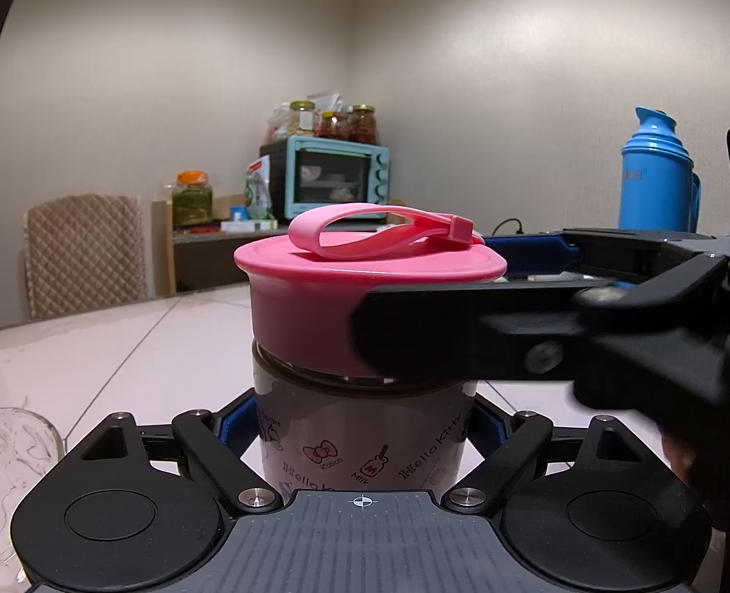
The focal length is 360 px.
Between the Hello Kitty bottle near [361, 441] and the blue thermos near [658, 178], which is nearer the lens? It's the Hello Kitty bottle.
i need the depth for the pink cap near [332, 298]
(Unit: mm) It's about 80 mm away.
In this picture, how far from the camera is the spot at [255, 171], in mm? Looks like 1165 mm.
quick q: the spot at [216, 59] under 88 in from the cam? yes
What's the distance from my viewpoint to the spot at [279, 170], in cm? About 118.2 cm.
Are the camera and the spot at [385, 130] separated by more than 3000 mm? no
